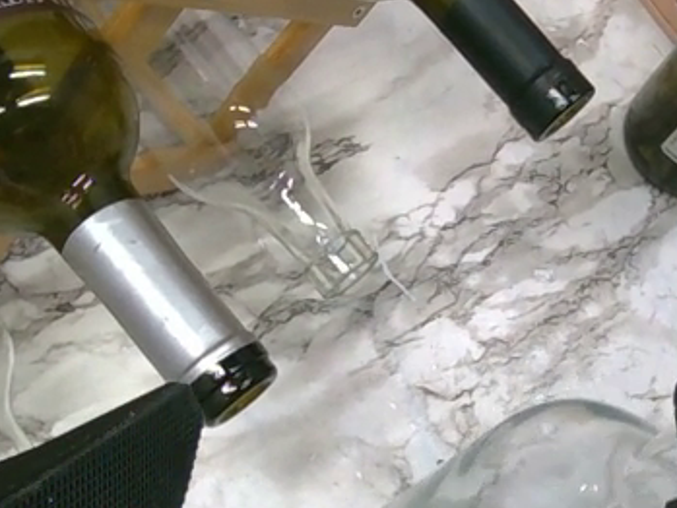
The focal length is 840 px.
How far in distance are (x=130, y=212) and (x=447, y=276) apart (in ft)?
0.69

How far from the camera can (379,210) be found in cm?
44.6

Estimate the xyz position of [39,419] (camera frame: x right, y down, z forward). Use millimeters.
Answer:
(-131, 75, 398)

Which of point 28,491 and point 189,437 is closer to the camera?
point 28,491

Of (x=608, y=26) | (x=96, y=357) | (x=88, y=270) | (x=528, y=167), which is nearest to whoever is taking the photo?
(x=88, y=270)

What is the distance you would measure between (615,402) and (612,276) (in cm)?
7.0

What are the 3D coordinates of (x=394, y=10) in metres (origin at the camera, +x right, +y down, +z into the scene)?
(0.034, -0.139, 0.489)

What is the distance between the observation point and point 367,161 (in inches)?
17.90

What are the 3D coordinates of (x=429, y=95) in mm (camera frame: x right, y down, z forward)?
(52, -88, 472)

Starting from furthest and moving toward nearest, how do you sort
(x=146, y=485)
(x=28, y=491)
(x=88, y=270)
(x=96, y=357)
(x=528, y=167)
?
(x=528, y=167) → (x=96, y=357) → (x=88, y=270) → (x=146, y=485) → (x=28, y=491)

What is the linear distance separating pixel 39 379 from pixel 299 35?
0.640ft

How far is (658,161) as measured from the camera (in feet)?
1.45

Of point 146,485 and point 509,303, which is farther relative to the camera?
point 509,303

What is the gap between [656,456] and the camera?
8.67 inches

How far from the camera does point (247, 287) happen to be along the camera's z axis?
42.6cm

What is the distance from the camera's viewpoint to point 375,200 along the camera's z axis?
1.470ft

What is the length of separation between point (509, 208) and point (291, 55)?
5.57 inches

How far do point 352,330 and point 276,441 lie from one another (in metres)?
0.07

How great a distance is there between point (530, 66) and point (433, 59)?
19.0cm

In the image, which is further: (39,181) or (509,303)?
(509,303)

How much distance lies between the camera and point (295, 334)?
42.0 cm

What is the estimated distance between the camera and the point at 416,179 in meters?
0.45

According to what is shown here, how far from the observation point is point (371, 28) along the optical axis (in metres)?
0.48
